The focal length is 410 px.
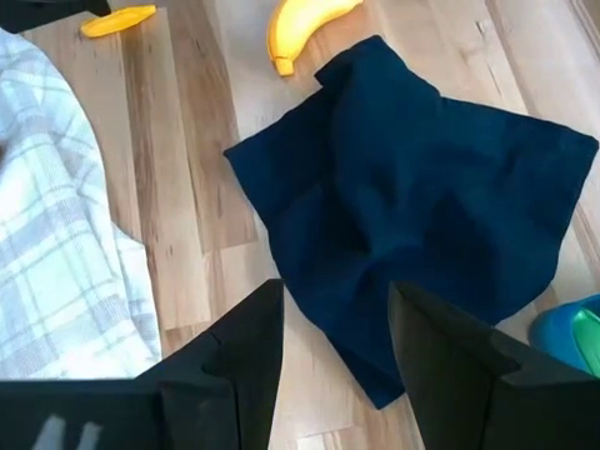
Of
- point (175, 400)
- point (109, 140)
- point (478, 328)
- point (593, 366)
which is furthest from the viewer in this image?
point (109, 140)

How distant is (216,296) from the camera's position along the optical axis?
0.958 feet

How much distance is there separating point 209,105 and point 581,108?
0.952 feet

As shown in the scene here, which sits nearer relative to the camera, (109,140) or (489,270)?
(489,270)

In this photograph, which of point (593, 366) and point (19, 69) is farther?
point (19, 69)

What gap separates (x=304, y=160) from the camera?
305 mm

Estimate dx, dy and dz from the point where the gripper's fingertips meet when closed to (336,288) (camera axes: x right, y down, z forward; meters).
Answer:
(0.013, 0.022, 0.155)

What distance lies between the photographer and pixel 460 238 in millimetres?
268

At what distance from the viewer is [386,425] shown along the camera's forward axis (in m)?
0.263

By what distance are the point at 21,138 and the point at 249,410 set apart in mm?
320

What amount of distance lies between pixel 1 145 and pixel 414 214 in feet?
1.011

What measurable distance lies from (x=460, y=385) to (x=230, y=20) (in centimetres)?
36.0

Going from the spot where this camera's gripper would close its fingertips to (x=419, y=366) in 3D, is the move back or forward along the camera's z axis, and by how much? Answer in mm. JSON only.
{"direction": "back", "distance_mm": 26}

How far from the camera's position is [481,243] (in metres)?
0.261

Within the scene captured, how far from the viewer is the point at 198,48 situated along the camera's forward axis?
1.135 feet

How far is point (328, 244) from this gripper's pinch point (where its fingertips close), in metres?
0.166

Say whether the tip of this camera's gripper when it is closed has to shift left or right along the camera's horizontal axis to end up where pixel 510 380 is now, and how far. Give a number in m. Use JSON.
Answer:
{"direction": "right", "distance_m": 0.018}

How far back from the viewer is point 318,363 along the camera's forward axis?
10.82 inches

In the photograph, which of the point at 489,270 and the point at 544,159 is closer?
the point at 489,270

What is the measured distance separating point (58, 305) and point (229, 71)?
0.220m

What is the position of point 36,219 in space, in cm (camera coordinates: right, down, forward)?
(-18.6, -0.4, 28.6)

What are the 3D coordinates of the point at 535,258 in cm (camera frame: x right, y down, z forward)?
(15.5, 2.2, 26.3)

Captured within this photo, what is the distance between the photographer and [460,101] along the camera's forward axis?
0.997 ft

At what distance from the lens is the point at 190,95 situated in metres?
0.335

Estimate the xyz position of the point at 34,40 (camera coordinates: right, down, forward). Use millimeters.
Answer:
(-237, -165, 360)

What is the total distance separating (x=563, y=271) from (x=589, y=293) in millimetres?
21

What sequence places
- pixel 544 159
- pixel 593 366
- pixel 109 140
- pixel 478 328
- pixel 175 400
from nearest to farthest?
pixel 175 400 < pixel 478 328 < pixel 593 366 < pixel 544 159 < pixel 109 140
